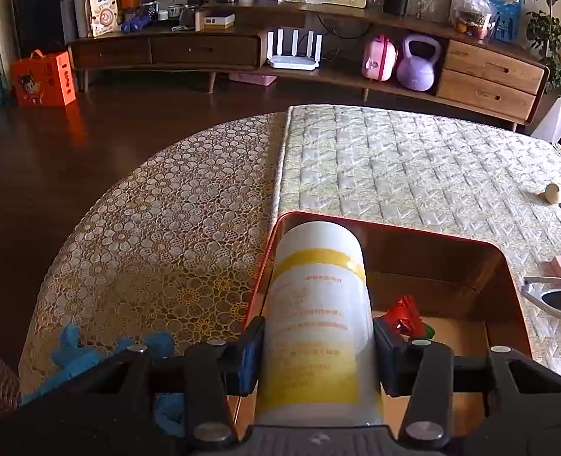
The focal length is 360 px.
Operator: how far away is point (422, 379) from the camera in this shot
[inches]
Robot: 3.0
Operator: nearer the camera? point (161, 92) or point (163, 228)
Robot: point (163, 228)
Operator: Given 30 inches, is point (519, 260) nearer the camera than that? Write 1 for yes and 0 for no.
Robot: 1
